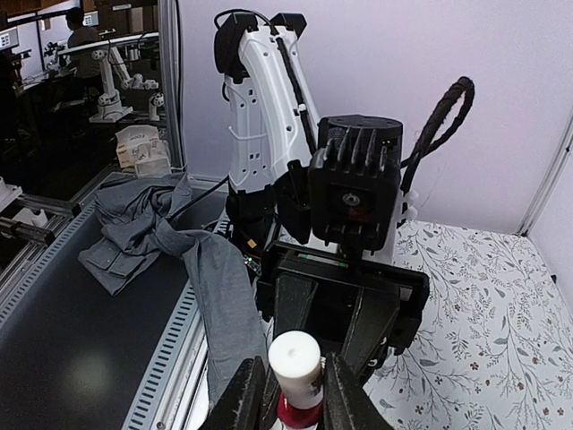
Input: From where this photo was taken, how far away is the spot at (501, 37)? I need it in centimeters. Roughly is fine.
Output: 48 cm.
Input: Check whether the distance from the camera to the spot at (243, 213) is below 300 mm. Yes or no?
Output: no
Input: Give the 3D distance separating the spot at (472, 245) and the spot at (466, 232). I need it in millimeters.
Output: Around 52 mm, point to point.
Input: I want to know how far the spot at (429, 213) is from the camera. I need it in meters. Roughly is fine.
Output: The spot at (429, 213) sits about 0.78 m away.
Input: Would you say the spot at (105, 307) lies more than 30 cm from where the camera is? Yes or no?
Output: yes
